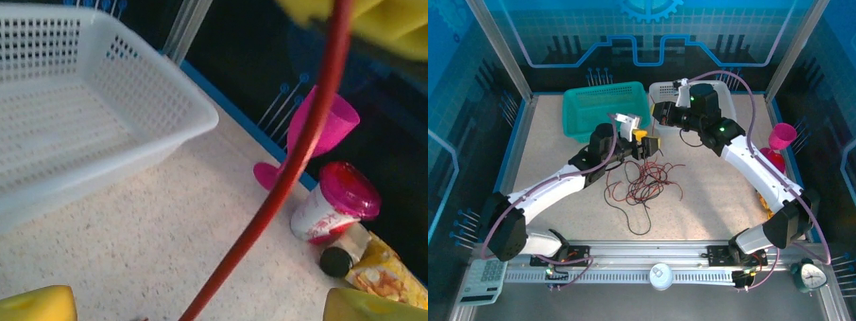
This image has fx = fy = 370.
### Is the pink-lidded cup @ (335, 203) located at the right of the gripper, in this picture?
(A) Yes
(B) No
(A)

### tcp to the pink-lidded cup @ (335, 203) along the approach axis, how far
(A) 24.2 cm
(B) 49.1 cm
(C) 34.5 cm
(D) 17.0 cm
(C)

